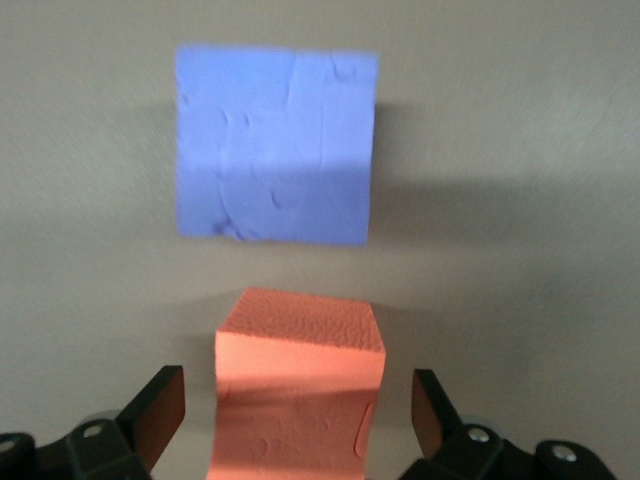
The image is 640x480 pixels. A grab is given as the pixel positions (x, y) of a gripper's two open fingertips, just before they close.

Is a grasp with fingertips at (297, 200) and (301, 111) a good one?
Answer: No

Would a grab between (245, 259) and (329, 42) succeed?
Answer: Yes

